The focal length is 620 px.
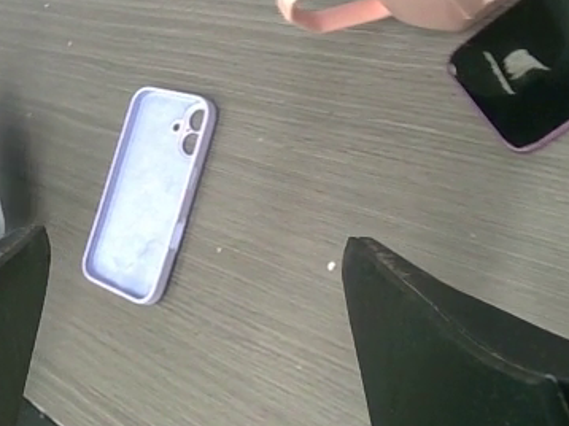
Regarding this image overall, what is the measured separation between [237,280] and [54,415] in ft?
0.630

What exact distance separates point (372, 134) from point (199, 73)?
0.460ft

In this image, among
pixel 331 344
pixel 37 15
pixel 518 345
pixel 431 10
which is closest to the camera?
pixel 518 345

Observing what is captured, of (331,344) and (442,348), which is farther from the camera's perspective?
(331,344)

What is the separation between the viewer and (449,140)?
355 millimetres

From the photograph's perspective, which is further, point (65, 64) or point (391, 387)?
point (65, 64)

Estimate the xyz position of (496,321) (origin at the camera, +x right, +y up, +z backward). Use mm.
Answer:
(31, -16, -97)

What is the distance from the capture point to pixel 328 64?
1.292 feet

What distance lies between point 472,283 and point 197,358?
18.0 centimetres

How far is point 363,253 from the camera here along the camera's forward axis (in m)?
0.137

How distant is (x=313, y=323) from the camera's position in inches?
14.91

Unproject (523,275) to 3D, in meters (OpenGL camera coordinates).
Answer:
(0.118, -0.031, -0.331)

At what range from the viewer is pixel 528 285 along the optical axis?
12.96 inches

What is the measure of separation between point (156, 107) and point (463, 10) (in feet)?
0.751

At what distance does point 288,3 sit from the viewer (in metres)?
0.299

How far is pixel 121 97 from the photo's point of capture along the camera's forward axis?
1.550 feet

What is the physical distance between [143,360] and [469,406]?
37.6 centimetres

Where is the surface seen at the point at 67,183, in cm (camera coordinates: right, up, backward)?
(-17.7, 2.4, -48.9)

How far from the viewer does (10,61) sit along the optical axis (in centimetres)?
54.4

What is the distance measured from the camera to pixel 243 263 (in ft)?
1.329

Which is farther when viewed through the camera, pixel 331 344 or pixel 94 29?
pixel 94 29

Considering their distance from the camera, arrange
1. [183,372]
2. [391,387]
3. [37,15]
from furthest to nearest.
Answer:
[37,15] > [183,372] > [391,387]

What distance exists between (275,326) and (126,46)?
25.0 cm
